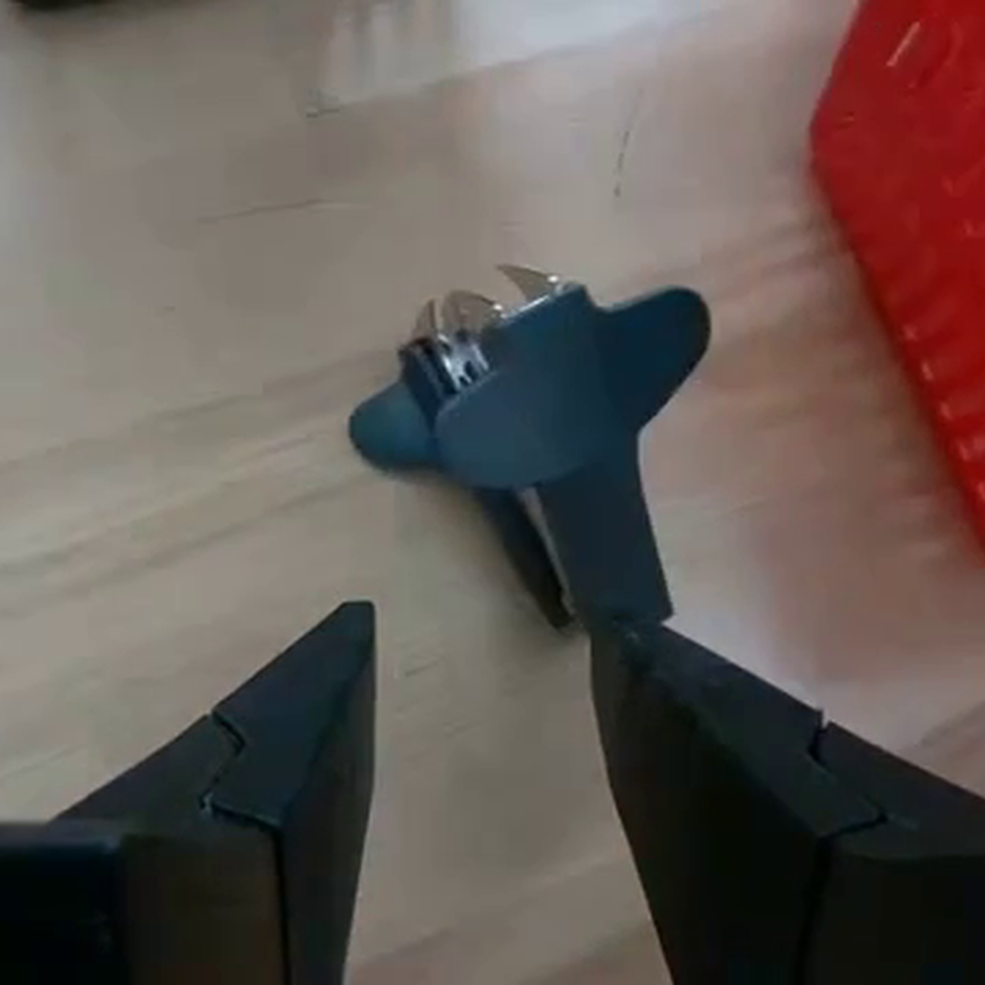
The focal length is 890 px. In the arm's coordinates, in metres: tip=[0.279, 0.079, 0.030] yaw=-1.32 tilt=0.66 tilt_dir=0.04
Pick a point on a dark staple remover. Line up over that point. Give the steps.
Dark staple remover: at (532, 411)
Going straight down, the gripper lands at: (439, 677)
Gap right in the picture ≈ 0.004 m
Gap up in the picture ≈ 0.026 m
Picture right, in the arm's axes = (cos(yaw), sin(yaw)) = (cos(-1.32), sin(-1.32)) = (0.248, -0.969)
Picture up, in the arm's axes = (-sin(yaw), cos(yaw)) = (0.969, 0.248)
Move = gap right × picture right + gap up × picture up = 0.004 × (0.248, -0.969) + 0.026 × (0.969, 0.248) = (0.026, 0.003) m
New position = tip + move = (0.279, 0.079) + (0.026, 0.003) = (0.305, 0.082) m
Length of the move = √(0.026² + 0.003²) = 0.026 m
Lined up before moving (within 0.02 m)? 0.026 ≥ 0.02, so no
